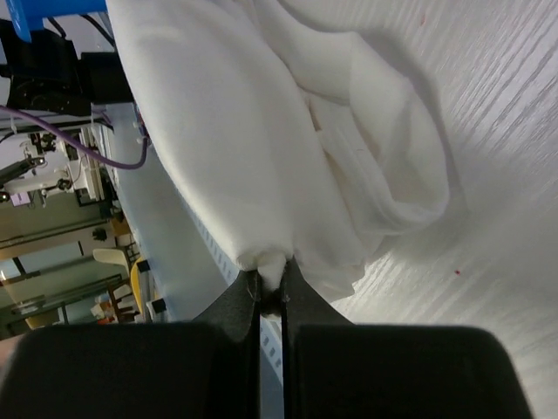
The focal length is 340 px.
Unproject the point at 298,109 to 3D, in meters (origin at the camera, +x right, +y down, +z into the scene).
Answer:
(0.010, -0.048, 0.163)

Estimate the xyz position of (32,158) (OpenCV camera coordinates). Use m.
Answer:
(-0.872, -0.185, 1.201)

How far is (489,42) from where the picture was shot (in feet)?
0.353

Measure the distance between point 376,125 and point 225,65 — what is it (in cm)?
7.4

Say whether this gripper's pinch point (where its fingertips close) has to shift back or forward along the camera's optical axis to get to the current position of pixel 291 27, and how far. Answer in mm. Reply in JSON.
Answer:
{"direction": "forward", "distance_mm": 30}

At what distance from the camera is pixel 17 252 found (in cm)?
450.2

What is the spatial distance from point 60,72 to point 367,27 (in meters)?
0.356

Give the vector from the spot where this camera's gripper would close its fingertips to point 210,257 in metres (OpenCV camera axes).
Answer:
(-0.075, 0.033, 0.243)

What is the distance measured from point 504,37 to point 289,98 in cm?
8.7

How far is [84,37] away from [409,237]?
0.741m

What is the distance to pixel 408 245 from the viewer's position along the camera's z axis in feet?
0.509

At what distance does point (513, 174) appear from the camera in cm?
11.1

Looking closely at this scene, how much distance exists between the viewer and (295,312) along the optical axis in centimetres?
8.2

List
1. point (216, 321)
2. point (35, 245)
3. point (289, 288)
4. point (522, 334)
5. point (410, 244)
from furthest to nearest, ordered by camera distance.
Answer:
point (35, 245), point (410, 244), point (522, 334), point (289, 288), point (216, 321)

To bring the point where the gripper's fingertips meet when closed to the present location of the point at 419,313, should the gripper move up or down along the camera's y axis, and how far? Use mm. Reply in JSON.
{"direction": "down", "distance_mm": 28}

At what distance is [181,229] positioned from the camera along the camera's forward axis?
47.0 centimetres

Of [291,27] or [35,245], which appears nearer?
[291,27]

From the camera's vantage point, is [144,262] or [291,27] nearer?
[291,27]

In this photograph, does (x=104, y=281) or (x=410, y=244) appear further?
(x=104, y=281)

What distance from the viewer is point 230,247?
0.419ft

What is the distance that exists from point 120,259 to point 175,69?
4846 mm

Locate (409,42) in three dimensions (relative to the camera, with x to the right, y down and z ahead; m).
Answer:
(0.051, -0.065, 0.130)

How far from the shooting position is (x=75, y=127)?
0.741 m

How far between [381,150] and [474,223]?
0.158 feet

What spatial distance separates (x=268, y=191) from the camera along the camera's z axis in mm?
142

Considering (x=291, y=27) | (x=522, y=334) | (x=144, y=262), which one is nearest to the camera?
(x=522, y=334)

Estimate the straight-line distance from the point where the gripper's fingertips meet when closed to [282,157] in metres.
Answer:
0.045
